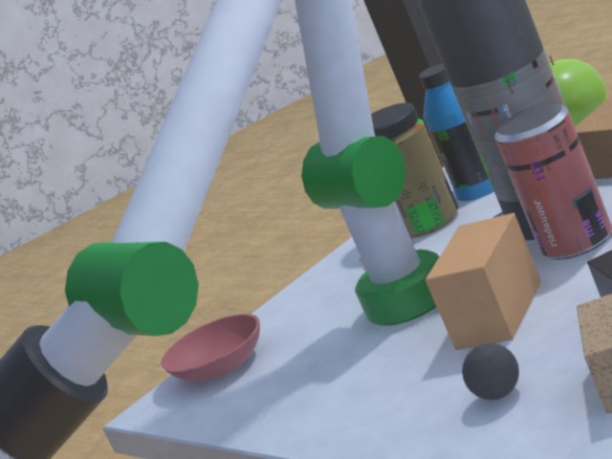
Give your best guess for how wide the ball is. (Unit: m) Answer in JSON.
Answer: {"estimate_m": 0.04}
